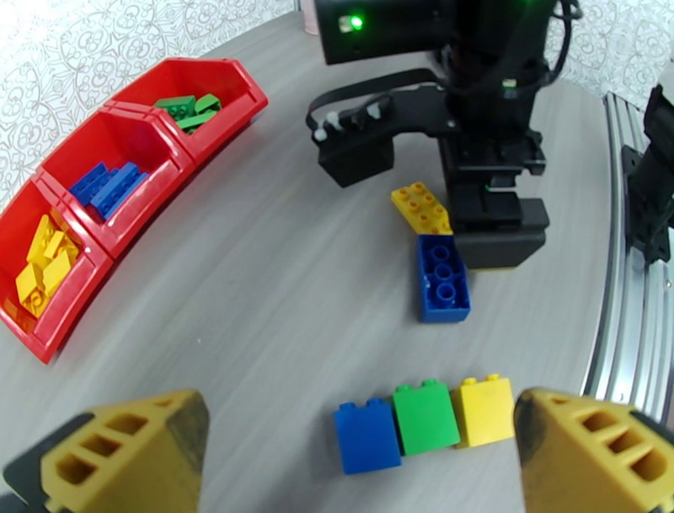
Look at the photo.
Not the pixel distance, the real one: how far is the point at (379, 46) from the point at (355, 56) in inches? Answer: 0.4 inches.
Please report the distance between the lens and the point at (370, 322). (Unit: inches) Answer: 9.7 inches.
Judging by depth only, is the point at (355, 56) nearer to the viewer than the point at (637, 264)? Write 1 for yes and 0 for no. Answer: 1
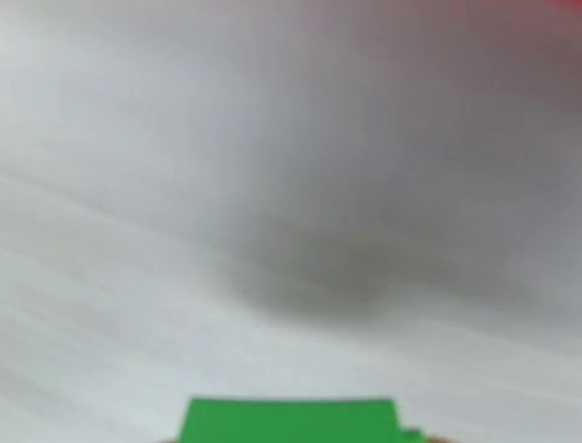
Not the pixel distance, the real one: how far is the point at (56, 388) from the point at (67, 317) in inches? Answer: 1.1 inches.
Please report the distance between the lens and the point at (343, 192). (Unit: inches) Answer: 5.0 inches.
Judging by depth only, is the point at (67, 317) nearer to the viewer than the point at (504, 14)? Write 1 for yes and 0 for no. Answer: 0
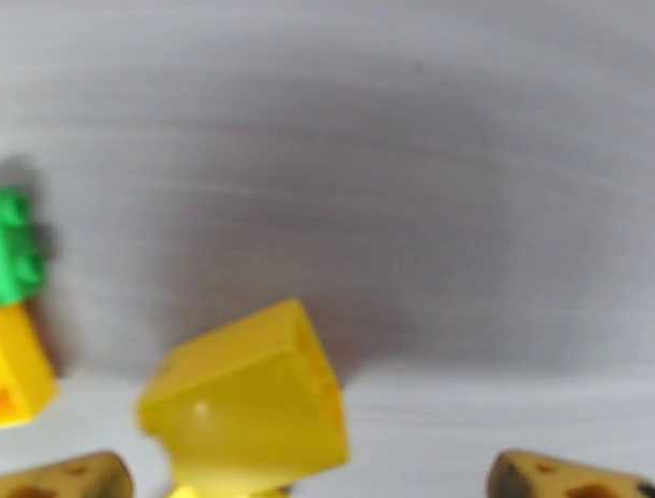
Not the pixel distance, the real one: how far is the point at (609, 137) from the point at (368, 54) in inches? Answer: 2.9 inches.
Please report the distance between the lens and the point at (50, 386). (Unit: inches) Answer: 4.4 inches.
